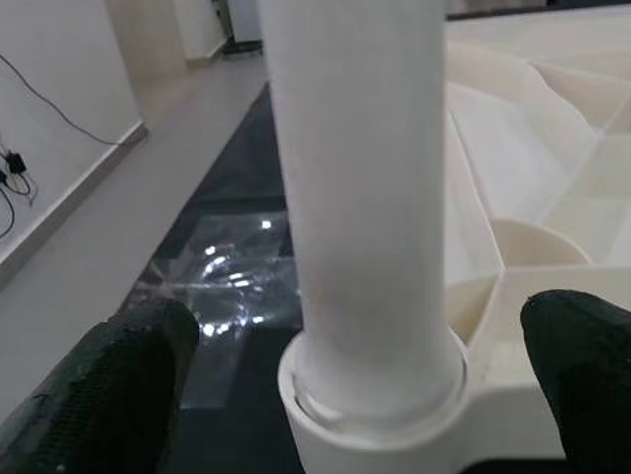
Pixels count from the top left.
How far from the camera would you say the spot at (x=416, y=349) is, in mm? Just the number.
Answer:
136
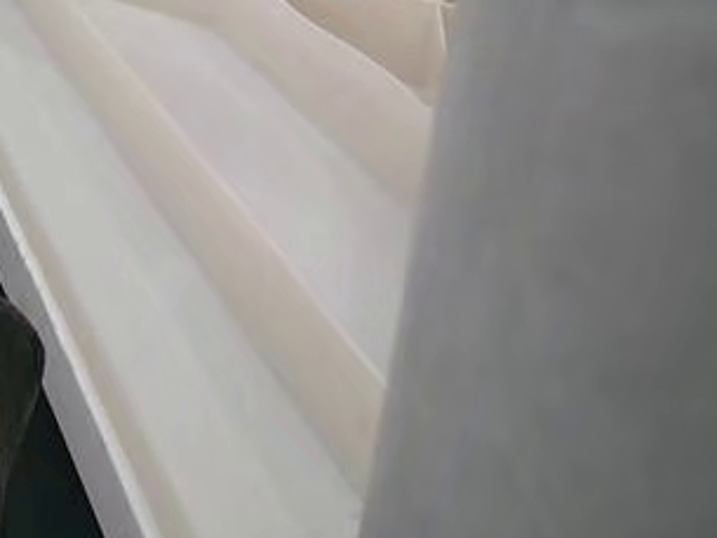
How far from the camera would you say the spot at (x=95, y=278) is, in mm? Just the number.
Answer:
248
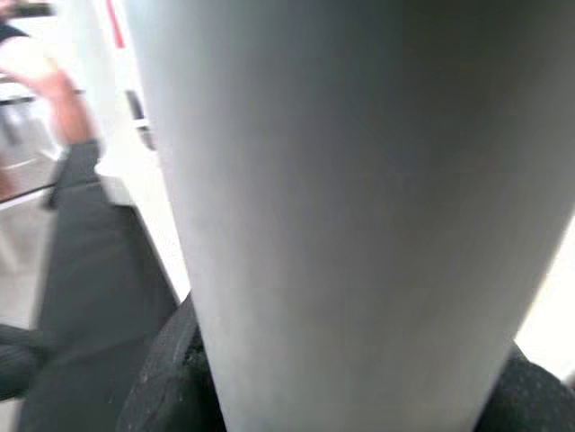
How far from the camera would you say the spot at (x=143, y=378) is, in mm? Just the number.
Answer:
61
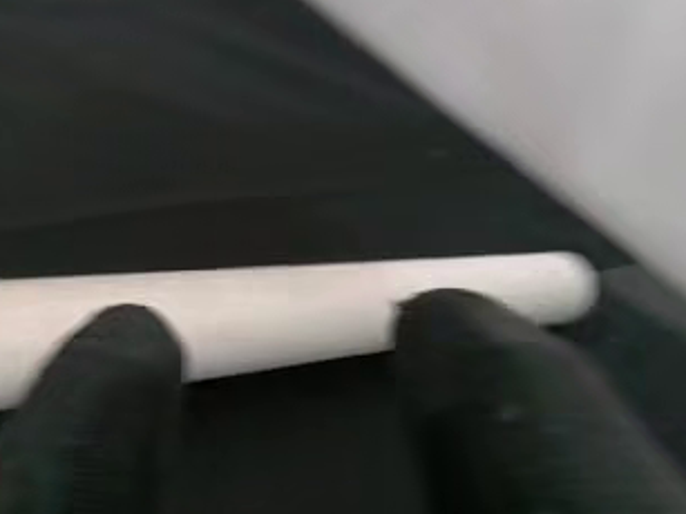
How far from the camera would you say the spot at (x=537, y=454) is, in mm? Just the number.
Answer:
69
